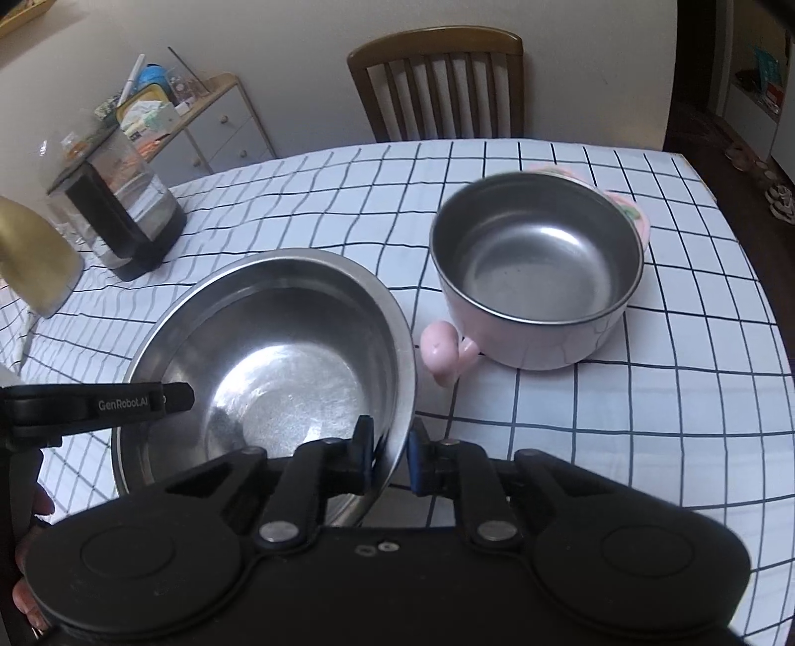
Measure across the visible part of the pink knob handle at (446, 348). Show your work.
True span ≈ 2.2 cm
Endpoints: (427, 368), (459, 335)
Span in the image = √((459 - 427)² + (368 - 335)²) = 46 px
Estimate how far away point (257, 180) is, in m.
0.44
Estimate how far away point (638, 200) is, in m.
0.28
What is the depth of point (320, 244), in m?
0.33
